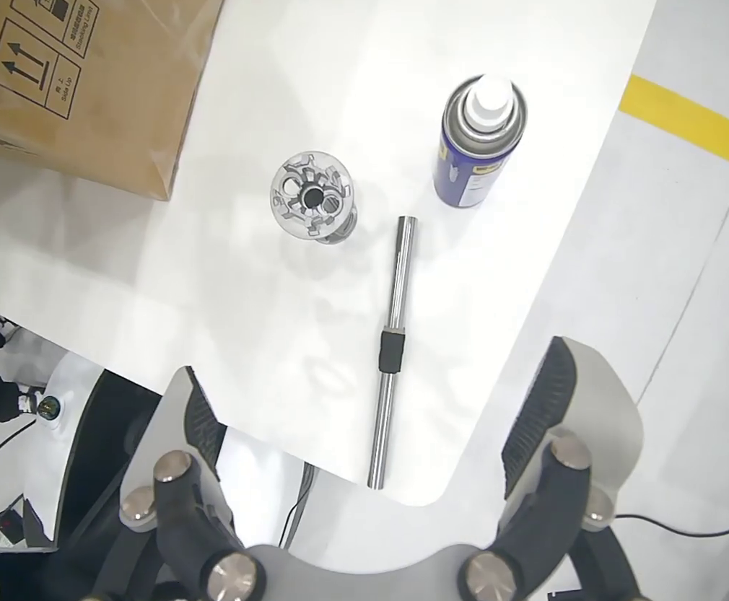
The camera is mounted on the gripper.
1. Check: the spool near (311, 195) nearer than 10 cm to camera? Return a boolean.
false
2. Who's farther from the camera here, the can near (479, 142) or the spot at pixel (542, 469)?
the can near (479, 142)
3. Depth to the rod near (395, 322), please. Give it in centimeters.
28.8 cm
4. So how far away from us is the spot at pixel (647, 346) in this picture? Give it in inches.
31.0 in
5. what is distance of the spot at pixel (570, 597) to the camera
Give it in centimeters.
74.3 cm
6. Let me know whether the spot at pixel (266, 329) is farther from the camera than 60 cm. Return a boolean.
false
